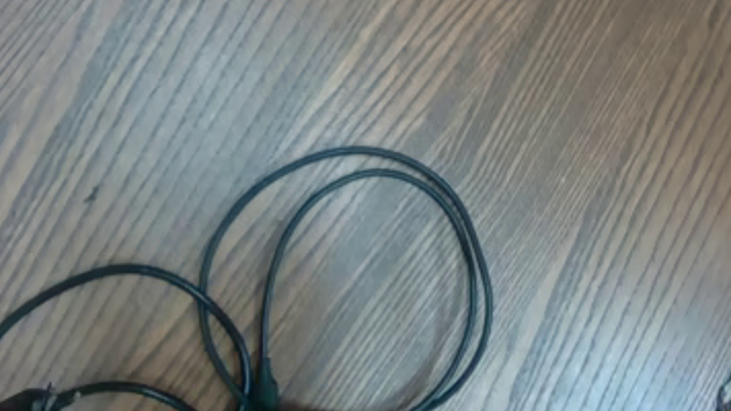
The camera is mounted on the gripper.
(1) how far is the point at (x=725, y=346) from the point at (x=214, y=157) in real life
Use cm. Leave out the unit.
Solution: 32.0
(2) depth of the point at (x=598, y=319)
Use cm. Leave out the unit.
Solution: 38.2
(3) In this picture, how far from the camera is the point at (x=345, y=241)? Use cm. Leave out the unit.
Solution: 35.9
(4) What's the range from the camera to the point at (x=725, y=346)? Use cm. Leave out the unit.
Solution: 39.5
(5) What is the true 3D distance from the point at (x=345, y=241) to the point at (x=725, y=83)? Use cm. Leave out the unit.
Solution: 25.4
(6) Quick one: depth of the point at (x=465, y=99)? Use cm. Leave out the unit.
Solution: 37.2
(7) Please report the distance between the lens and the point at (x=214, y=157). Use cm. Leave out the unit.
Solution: 34.9
